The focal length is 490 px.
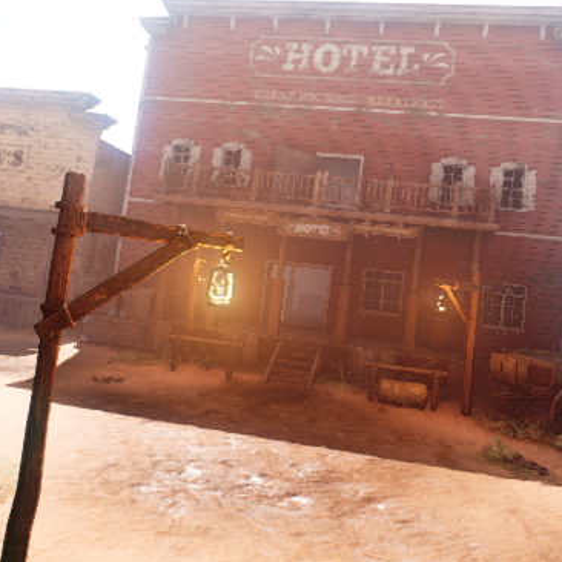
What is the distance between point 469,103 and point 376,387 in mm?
10319

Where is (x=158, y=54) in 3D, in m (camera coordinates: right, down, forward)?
(-4.69, -8.93, 19.00)

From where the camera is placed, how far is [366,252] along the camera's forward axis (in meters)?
16.9

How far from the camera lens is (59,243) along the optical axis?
4241mm

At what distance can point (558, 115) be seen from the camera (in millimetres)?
15407

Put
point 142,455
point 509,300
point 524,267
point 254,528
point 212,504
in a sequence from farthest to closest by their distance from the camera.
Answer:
point 509,300, point 524,267, point 142,455, point 212,504, point 254,528

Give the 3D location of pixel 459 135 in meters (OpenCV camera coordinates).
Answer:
(6.28, -5.10, 16.19)

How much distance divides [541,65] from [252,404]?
1464cm

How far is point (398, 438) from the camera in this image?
9.30m

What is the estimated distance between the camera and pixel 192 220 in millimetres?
18495

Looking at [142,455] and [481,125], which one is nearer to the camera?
[142,455]

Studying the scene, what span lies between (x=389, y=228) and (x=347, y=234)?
119 cm

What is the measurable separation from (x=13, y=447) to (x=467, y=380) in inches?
354

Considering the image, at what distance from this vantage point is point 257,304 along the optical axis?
58.6 feet

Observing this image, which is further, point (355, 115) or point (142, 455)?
point (355, 115)

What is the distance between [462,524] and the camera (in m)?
6.07

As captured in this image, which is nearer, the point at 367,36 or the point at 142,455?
the point at 142,455

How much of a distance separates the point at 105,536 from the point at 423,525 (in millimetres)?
3493

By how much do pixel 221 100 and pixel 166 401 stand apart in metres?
12.2

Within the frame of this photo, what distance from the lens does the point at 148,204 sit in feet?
62.1

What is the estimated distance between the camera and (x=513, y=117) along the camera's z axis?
51.7ft

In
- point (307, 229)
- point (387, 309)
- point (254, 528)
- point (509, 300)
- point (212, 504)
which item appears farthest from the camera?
point (387, 309)

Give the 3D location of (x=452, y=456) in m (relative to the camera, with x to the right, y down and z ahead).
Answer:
(2.98, 2.98, 8.51)
